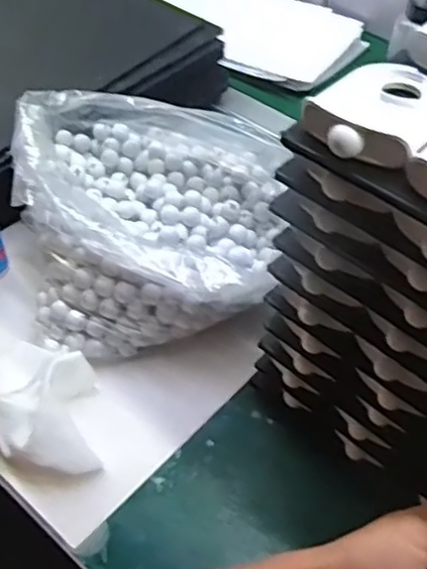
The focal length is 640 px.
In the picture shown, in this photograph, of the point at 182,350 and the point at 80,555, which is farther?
the point at 182,350

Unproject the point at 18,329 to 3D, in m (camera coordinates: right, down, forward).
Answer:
(-0.190, 0.044, 0.618)

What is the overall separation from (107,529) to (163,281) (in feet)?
0.588

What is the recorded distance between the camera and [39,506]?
43.8 cm

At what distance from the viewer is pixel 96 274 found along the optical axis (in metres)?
0.489

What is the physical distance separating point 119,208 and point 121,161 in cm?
7.6

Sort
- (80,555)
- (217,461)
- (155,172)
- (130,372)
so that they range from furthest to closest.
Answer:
(155,172)
(130,372)
(217,461)
(80,555)

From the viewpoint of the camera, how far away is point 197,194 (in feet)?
1.828

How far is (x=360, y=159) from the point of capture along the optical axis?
300 mm

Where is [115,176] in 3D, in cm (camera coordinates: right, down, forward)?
(-8.8, -9.5, 57.6)

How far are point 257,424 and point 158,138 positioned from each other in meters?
0.282

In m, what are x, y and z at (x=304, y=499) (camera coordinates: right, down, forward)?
(0.066, 0.155, 0.454)

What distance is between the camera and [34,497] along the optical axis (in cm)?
44.1

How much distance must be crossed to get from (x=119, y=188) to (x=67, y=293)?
118mm

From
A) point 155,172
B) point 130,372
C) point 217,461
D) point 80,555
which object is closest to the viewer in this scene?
point 80,555

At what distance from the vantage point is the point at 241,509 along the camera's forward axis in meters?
0.440

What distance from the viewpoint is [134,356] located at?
51.5cm

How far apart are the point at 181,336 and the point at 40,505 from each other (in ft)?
0.544

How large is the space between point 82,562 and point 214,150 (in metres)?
0.368

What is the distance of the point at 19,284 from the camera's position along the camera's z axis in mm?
615

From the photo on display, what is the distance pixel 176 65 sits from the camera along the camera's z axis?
70.5 cm

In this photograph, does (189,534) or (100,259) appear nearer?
(189,534)

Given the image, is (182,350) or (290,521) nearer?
(290,521)
